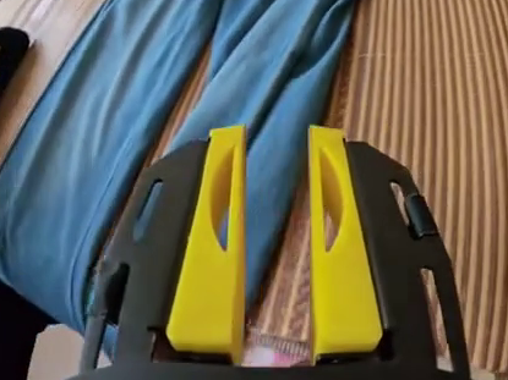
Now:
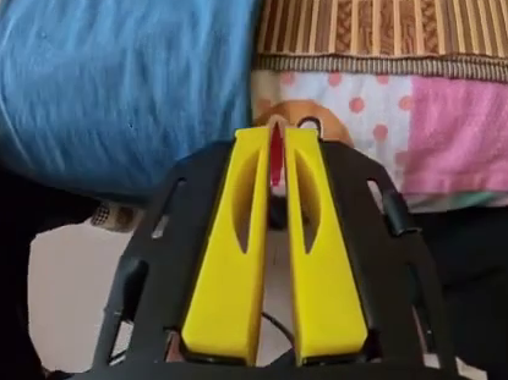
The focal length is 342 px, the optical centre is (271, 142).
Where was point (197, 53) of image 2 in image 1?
hidden
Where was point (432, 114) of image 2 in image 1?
out of view
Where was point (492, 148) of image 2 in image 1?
out of view
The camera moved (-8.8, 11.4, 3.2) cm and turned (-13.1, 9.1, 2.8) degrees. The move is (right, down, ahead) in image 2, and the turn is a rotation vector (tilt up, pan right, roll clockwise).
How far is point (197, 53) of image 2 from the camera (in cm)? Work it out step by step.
Same point in image 1: hidden, so can't triangulate
Estimated depth ≈ 18.9 cm
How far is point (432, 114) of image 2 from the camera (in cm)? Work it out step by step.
Same point in image 1: out of view, so can't triangulate
Estimated depth ≈ 17.1 cm
